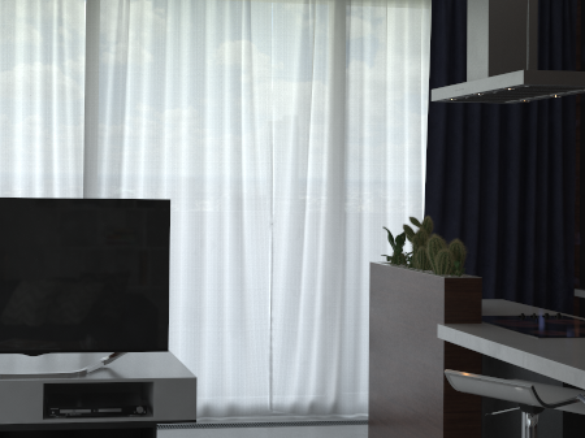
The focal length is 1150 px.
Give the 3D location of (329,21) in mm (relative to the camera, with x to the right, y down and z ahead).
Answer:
(220, -1182, 6852)

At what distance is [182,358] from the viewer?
263 inches

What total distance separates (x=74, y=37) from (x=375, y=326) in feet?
7.69

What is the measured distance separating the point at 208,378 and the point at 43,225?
1.93 meters

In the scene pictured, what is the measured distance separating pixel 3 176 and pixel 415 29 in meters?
2.59

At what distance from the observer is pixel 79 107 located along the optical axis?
648 cm

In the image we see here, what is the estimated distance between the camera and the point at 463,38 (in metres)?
6.94

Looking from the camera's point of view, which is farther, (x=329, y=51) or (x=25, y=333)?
(x=329, y=51)

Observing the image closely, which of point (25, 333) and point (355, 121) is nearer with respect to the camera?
point (25, 333)

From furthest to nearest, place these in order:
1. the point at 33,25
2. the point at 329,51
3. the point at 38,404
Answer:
the point at 329,51, the point at 33,25, the point at 38,404

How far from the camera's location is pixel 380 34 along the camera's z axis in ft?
22.5

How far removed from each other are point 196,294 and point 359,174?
3.95 ft

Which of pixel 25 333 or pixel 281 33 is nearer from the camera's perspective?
pixel 25 333

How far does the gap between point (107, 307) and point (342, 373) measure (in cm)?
211

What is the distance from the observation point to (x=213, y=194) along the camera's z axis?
6.69 m

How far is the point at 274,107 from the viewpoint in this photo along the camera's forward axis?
6748 mm

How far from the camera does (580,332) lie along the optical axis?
16.2 feet

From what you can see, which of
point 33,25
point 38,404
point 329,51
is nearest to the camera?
point 38,404

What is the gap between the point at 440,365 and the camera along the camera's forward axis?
5209 millimetres

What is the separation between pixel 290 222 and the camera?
682cm

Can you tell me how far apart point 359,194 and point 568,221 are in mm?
1333

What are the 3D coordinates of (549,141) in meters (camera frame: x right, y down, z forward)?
(1.57, -0.48, 7.19)

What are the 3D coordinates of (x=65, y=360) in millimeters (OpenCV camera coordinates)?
(-1093, 682, 5499)
